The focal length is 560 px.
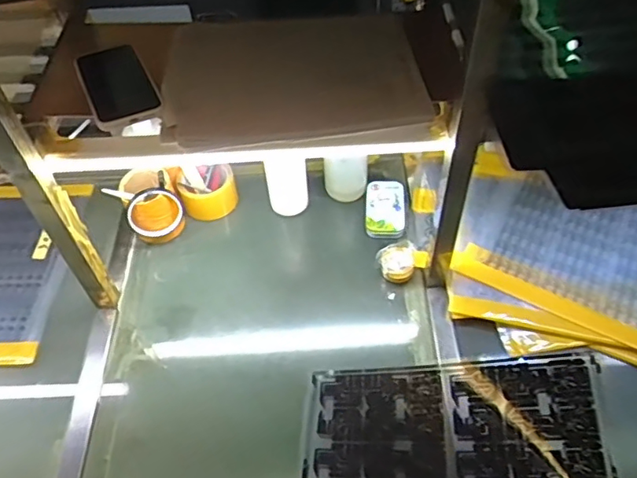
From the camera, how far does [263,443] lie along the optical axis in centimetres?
72.9

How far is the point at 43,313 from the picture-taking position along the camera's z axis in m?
0.882

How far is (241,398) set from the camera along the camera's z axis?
2.526 ft

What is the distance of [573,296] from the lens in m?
0.934

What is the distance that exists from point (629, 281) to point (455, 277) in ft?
1.026

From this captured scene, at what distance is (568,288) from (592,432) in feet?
1.135

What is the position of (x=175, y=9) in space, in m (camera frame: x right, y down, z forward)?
(-0.439, -0.706, 1.729)

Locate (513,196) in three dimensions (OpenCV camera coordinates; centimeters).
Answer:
(37.1, -8.0, 106.6)

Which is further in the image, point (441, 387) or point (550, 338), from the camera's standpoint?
point (550, 338)

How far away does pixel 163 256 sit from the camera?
993 millimetres

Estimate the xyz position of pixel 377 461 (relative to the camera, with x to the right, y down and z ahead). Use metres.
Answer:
(0.073, 0.279, 0.703)

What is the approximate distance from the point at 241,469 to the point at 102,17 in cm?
144.1

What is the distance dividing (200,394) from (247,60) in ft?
1.496

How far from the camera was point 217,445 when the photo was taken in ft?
2.428

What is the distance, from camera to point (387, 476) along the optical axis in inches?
27.18

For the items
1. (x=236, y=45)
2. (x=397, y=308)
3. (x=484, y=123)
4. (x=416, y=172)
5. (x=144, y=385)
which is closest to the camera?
(x=484, y=123)

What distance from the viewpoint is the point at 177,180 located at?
38.07 inches

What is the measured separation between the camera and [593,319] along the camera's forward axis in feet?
2.842

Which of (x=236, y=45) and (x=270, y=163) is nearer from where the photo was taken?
(x=236, y=45)

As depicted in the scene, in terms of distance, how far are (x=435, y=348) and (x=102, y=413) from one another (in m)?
0.480

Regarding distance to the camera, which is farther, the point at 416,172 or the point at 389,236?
the point at 416,172

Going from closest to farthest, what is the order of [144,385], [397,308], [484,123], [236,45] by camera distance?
[484,123] < [236,45] < [144,385] < [397,308]

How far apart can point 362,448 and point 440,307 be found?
26.9 centimetres
